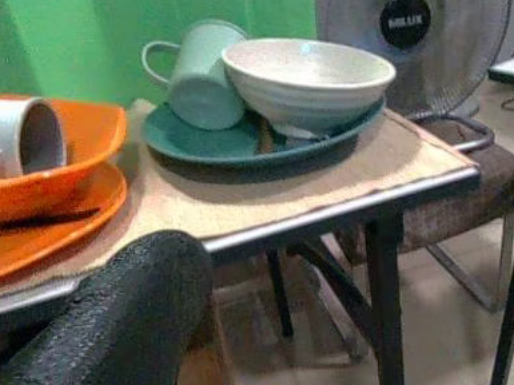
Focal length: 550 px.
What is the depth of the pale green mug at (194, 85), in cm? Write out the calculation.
Real span ≈ 9.1 cm
Endpoints: (194, 24), (194, 126)
Span in pixels = 126 - 24 = 102 px
Depth = focal length · real span / span in pixels = 550 · 9.1 / 102 = 49.1 cm
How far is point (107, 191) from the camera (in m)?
0.40
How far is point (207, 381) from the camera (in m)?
0.56
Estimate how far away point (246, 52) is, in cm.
47.5
